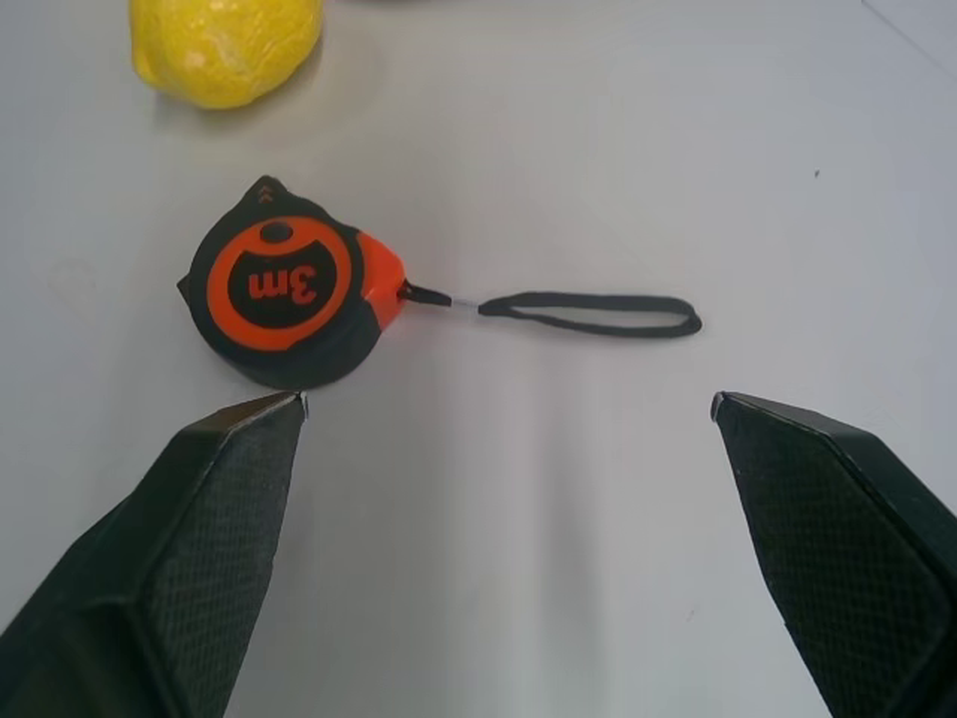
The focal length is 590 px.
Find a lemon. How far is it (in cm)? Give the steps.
Location: (225, 50)
Edge pixels: (132, 55), (310, 55)
Apparent size = 310 - 132 = 178 px
Actual size ≈ 5.9 cm
Distance = focal length · actual size / apparent size = 590 · 5.9 / 178 = 19.6 cm
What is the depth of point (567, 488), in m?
0.181
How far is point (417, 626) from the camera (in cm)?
16.6
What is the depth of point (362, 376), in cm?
19.6
